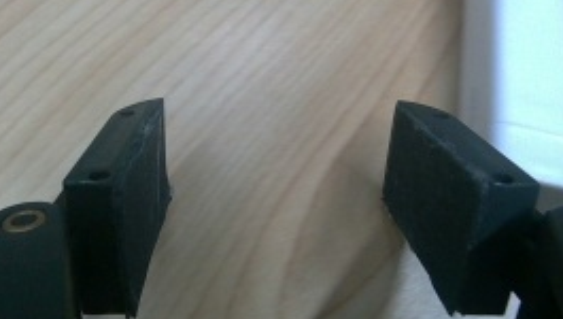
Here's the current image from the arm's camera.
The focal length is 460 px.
[request] Report the point-to-point distance between the spot at pixel (389, 58) and the spot at pixel (156, 79). In cm, please.
[reply] 6.4
[request] Camera-to-spot at pixel (156, 79) range? In cm, please.
[reply] 12.0
[request] The spot at pixel (338, 54) is further than the spot at pixel (158, 120) by how much? In cm, please.
[reply] 4.2
